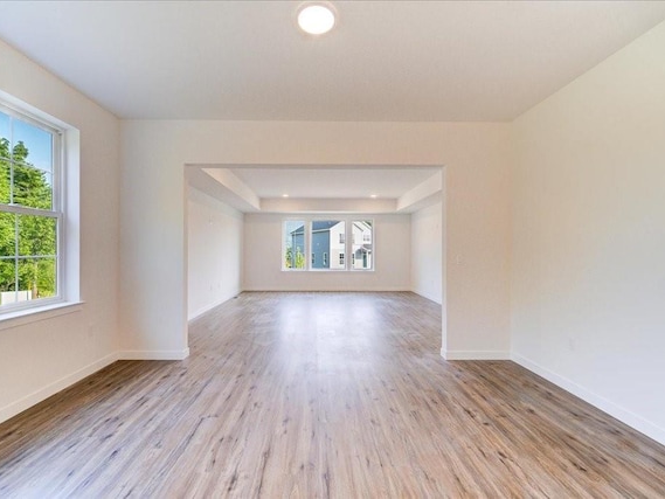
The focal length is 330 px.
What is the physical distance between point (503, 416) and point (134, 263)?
3.72 meters

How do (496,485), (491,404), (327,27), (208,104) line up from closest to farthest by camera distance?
(496,485), (327,27), (491,404), (208,104)

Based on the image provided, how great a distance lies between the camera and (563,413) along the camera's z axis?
2.48 meters

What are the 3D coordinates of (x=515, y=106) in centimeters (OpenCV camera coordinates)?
(179, -139, 328)

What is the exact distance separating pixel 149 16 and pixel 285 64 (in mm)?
911

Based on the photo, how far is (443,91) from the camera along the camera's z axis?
2942 mm

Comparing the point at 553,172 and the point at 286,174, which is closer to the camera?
the point at 553,172

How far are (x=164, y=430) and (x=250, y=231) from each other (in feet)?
24.6

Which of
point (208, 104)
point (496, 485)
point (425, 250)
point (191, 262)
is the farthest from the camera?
point (425, 250)

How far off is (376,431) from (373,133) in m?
2.85

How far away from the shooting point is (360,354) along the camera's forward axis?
12.5 feet

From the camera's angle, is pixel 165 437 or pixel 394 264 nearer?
pixel 165 437

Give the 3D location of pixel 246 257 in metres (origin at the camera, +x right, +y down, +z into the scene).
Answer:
(-2.47, 0.23, 9.39)

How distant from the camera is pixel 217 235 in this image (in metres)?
7.22

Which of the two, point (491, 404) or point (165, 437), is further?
point (491, 404)

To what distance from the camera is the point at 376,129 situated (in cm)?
362

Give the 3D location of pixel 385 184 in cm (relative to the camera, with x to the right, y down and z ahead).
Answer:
(107, -134, 680)

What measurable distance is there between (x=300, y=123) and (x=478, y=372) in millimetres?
3146

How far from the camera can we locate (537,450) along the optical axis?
6.59ft

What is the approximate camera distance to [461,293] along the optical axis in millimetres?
3686

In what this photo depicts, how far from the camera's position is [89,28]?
207 cm

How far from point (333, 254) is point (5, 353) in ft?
26.0

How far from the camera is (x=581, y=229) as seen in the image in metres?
2.74
